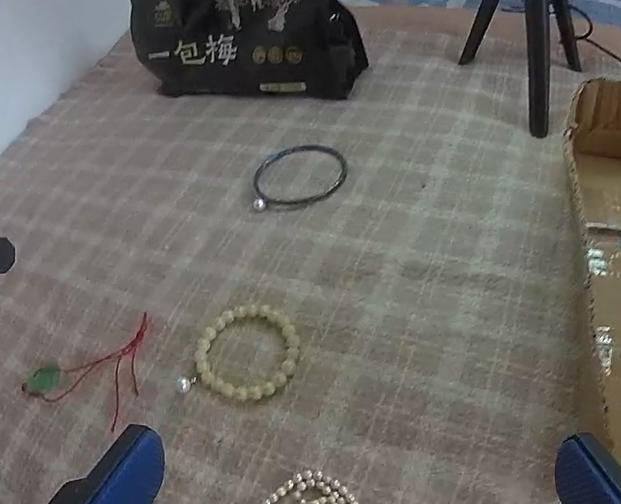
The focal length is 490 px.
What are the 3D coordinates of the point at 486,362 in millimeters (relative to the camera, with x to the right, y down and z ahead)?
(87, 55, 228)

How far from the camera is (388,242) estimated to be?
296 millimetres

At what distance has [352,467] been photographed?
0.209 metres

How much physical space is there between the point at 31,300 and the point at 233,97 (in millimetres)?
270

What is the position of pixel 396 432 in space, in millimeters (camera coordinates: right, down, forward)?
(40, 85, 216)

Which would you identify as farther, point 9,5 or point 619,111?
point 9,5

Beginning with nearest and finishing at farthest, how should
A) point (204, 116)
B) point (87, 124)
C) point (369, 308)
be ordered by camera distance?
point (369, 308)
point (204, 116)
point (87, 124)

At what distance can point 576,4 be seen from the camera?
0.555 m

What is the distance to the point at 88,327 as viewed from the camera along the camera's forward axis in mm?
304

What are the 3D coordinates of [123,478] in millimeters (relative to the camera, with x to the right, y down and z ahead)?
(-39, 45, 86)

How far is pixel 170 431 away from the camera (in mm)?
241

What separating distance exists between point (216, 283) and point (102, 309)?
0.282ft

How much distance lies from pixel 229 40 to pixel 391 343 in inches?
13.23

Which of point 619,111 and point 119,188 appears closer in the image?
point 619,111

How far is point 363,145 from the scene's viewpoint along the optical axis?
36.9cm

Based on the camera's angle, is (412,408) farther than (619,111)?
No

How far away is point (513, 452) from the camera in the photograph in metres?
0.194

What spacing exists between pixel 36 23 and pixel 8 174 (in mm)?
222

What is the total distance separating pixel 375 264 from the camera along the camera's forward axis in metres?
0.287

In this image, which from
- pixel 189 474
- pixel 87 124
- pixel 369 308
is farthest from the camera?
pixel 87 124

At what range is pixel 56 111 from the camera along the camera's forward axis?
56.6cm

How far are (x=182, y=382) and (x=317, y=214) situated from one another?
0.463 ft

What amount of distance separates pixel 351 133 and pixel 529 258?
18.0 centimetres
